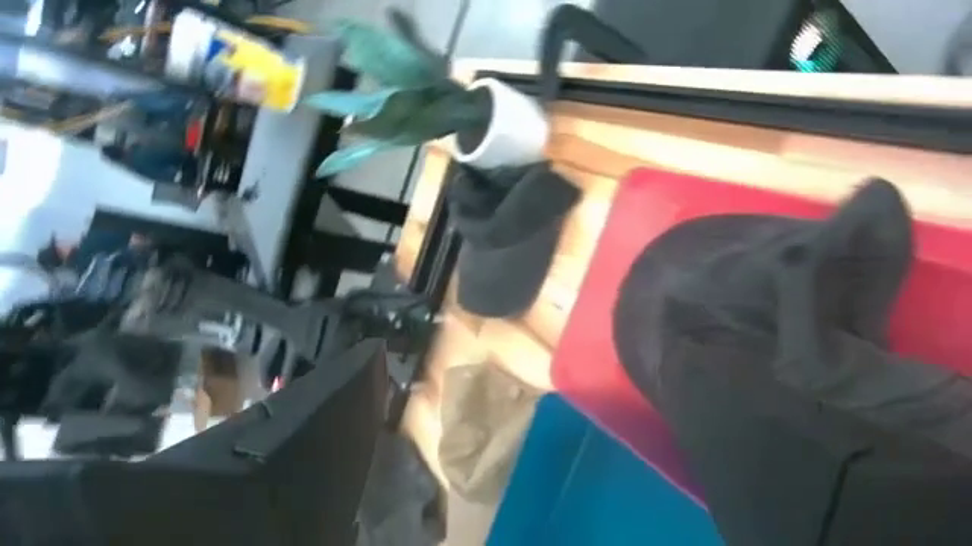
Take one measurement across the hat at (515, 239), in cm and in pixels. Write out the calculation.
Real size: about 16.4 cm
Edges: (513, 168), (518, 312)
Size in pixels = sqrt((518 - 513)^2 + (312 - 168)^2) = 144 px
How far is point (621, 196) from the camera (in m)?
0.372
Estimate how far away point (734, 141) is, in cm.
37.8
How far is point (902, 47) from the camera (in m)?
0.962
